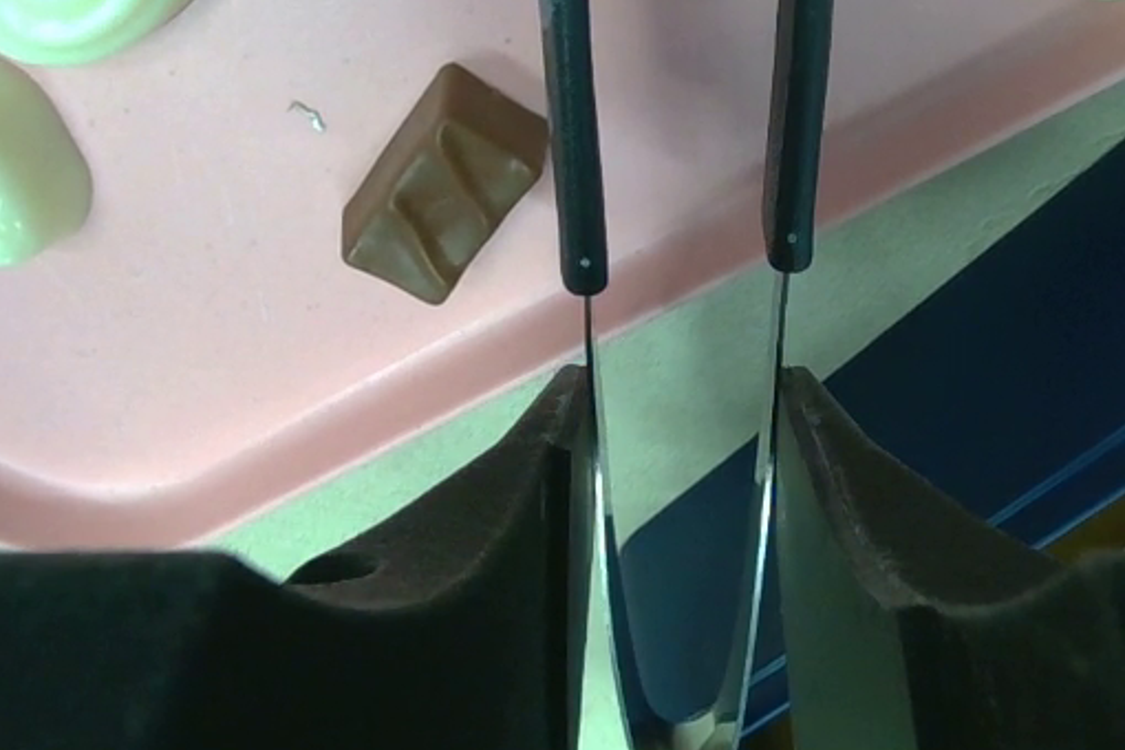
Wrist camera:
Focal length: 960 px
Operator: Of the two, the brown bar at x=455, y=170 and the pink tray at x=104, y=393, which is closest to the camera?
Robot: the brown bar
Operator: Tell me how long the brown bar at x=455, y=170 is, end to end.
Robot: about 1.4 inches
Operator: How long would a straight line from the pink tray at x=104, y=393 to the brown bar at x=455, y=170 be?
Robot: about 3.6 inches
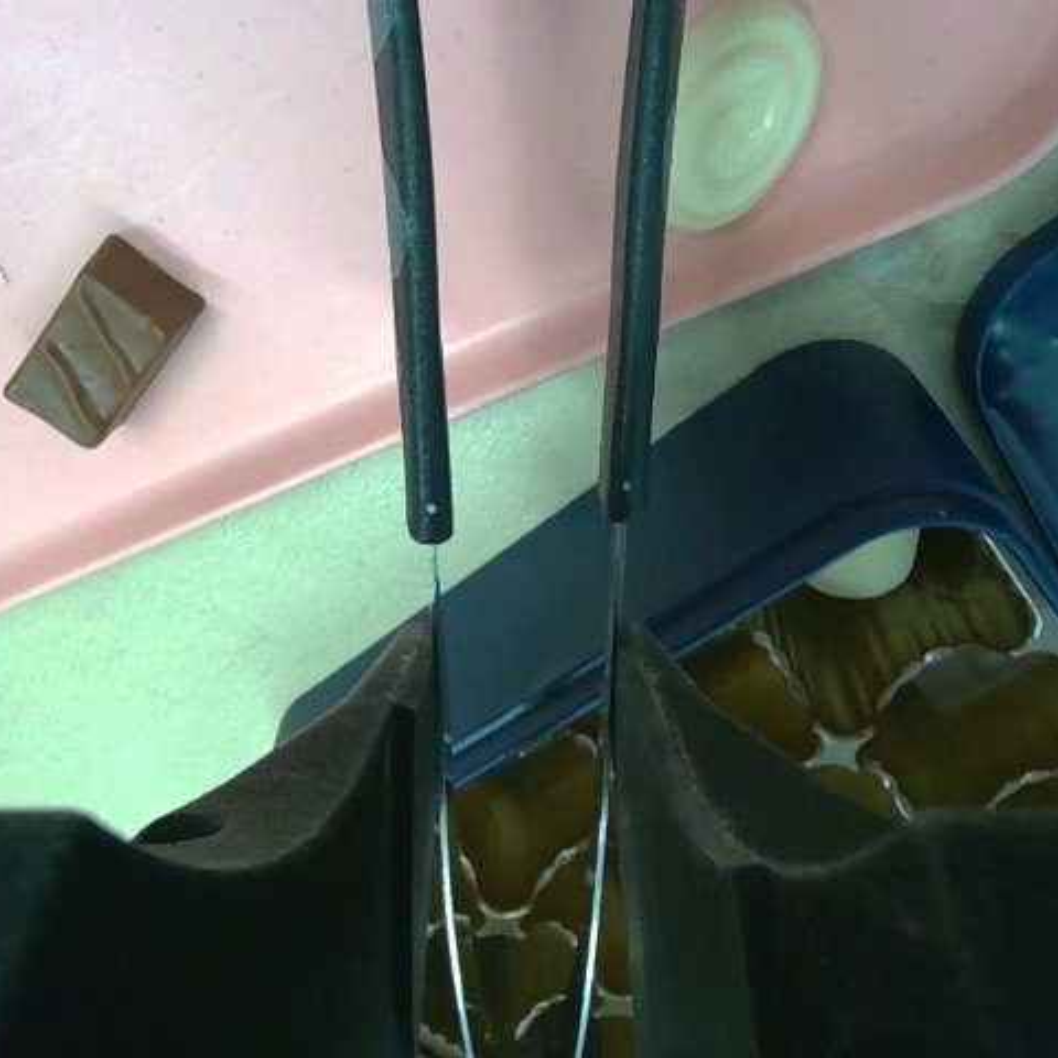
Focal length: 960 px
Operator: Tell me how long the chocolate at x=120, y=320 is, end to end.
Robot: about 1.4 inches
